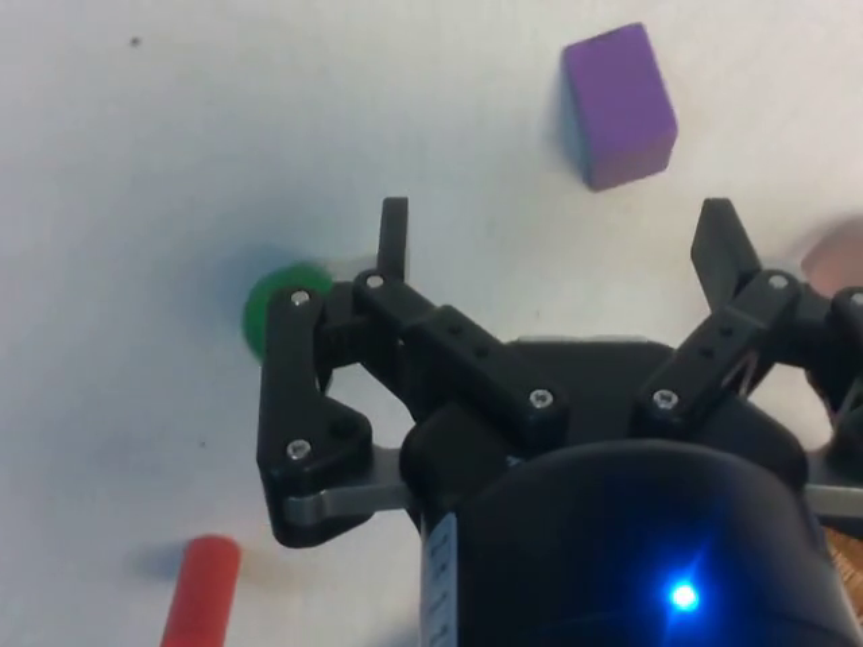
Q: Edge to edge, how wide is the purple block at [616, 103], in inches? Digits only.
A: 1.1
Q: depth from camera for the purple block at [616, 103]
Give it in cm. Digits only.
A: 27.6
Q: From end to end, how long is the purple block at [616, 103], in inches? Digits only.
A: 2.1
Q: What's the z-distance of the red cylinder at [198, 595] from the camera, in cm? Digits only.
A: 39.8
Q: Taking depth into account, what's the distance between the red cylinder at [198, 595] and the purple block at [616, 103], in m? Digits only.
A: 0.294
